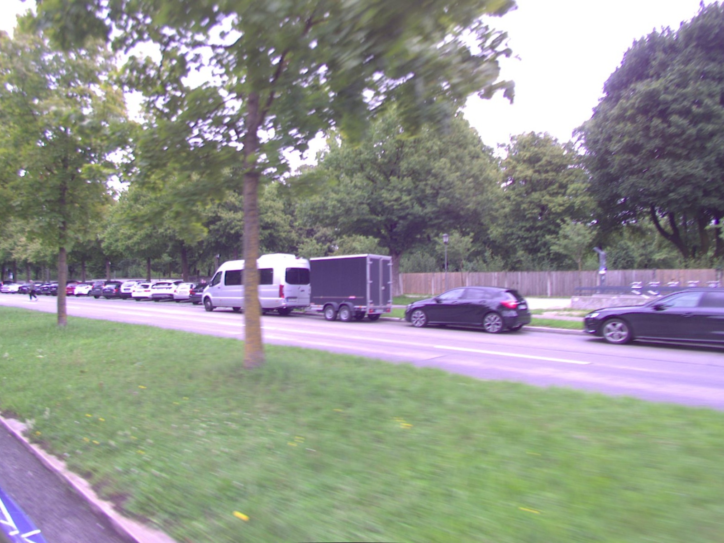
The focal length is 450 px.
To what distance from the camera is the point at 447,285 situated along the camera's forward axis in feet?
121

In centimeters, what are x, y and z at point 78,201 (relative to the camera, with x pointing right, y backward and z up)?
(-773, -1217, 186)

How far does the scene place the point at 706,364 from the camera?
840cm

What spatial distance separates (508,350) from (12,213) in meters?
12.0

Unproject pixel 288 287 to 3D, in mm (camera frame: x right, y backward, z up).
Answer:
(-3314, -20093, -692)

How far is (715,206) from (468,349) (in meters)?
26.3

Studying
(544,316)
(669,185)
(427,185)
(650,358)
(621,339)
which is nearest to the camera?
(650,358)

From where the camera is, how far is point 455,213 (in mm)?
23482

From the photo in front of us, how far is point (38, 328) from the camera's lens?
13.0 meters

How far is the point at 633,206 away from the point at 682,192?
10.9 metres

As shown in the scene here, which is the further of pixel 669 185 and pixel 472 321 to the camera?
pixel 669 185

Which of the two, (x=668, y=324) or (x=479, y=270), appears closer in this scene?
(x=668, y=324)

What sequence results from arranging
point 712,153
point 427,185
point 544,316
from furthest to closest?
point 712,153 > point 427,185 > point 544,316

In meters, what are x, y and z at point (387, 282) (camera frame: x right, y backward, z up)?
(1.00, -18.00, -0.42)

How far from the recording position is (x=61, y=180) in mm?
10748

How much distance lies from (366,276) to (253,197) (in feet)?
37.7

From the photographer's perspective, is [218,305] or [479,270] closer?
[218,305]

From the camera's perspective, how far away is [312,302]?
1886cm

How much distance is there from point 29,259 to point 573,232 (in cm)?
6920

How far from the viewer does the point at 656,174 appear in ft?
91.8

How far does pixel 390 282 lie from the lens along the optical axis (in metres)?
18.2

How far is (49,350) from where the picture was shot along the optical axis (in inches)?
335

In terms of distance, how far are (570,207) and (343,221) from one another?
758 inches
